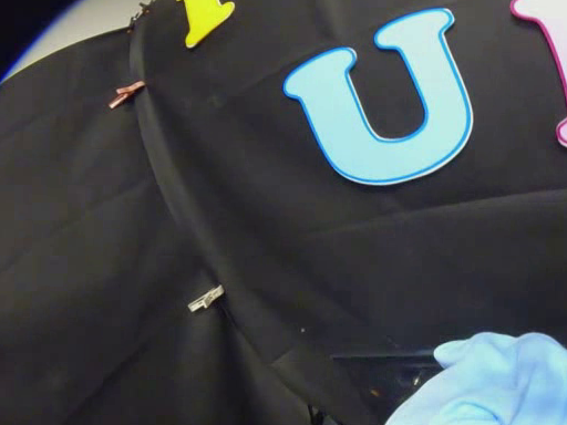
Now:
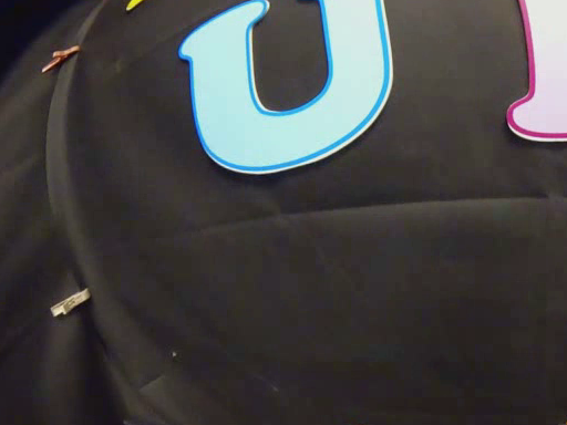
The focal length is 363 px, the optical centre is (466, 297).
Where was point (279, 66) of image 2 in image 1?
[382, 104]
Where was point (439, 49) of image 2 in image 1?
[499, 88]
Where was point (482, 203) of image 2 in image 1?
[549, 194]
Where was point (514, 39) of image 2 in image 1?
[550, 73]
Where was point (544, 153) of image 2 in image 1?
out of view
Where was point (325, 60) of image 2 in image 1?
[418, 99]
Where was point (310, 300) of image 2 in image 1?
[432, 271]
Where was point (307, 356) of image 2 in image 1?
[429, 315]
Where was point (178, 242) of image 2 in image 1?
[316, 238]
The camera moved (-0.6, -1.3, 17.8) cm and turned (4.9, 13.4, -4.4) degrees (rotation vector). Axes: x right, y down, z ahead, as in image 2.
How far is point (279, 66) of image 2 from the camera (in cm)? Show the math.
In image 1: (382, 104)
Lens distortion: too large to triangulate
Depth ≈ 28.4 cm
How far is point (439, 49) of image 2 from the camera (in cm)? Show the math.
In image 1: (499, 88)
Lens distortion: too large to triangulate
Depth ≈ 28.1 cm
